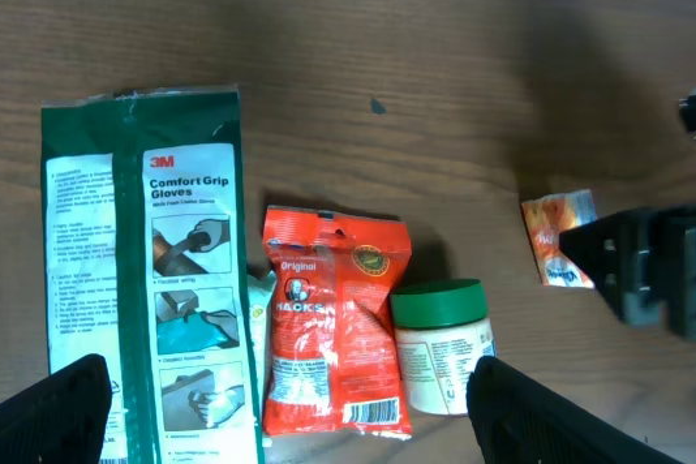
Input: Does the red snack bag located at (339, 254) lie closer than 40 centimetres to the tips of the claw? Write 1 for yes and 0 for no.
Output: 1
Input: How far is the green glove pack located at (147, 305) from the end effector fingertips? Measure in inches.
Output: 7.5
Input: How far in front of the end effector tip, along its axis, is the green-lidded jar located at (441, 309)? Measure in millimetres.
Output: 160
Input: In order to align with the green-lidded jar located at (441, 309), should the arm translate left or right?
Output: right
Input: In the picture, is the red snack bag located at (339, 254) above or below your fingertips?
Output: above
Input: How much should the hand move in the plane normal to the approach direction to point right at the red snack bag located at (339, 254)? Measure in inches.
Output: right 1.5, down 3.0
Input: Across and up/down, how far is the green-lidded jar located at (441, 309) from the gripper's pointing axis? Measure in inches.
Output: right 4.1, down 3.9
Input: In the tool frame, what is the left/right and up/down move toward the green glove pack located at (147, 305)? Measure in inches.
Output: left 3.4, down 3.4
